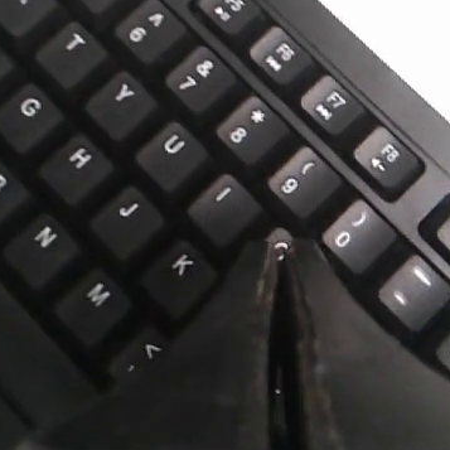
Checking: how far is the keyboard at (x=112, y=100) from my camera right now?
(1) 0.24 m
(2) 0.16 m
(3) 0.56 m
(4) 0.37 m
2
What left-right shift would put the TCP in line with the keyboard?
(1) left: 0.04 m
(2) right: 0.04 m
1
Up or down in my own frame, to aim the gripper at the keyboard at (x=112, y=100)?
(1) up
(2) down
1
